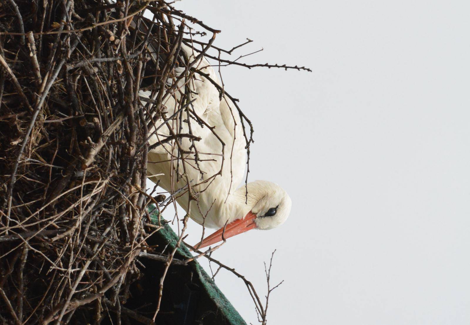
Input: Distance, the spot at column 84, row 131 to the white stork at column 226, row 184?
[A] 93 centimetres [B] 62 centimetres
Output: [B] 62 centimetres
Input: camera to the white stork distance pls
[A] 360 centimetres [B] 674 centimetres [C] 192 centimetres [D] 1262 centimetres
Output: [C] 192 centimetres
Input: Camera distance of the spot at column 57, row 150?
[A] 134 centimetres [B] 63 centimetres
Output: [A] 134 centimetres
